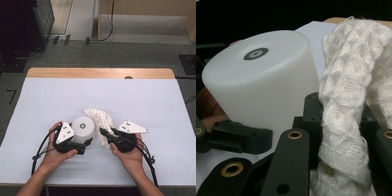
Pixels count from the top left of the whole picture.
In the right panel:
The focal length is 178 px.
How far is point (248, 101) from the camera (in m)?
0.118
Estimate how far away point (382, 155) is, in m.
0.065
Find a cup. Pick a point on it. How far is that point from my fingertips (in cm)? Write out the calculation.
Where the fingertips would meet: pixel (332, 108), depth ≈ 11.2 cm
Cup: pixel (260, 78), depth ≈ 11.1 cm
Forward = object depth - fingertip depth = 11.1 - 11.2 = -0.1 cm
Right of the fingertips ≈ -4.5 cm
Down from the fingertips ≈ -1.9 cm
Straight-line distance = √(forward² + right² + down²) = √((-0.1)² + (-4.5)² + (-1.9)²) = 4.9 cm
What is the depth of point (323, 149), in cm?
7.0
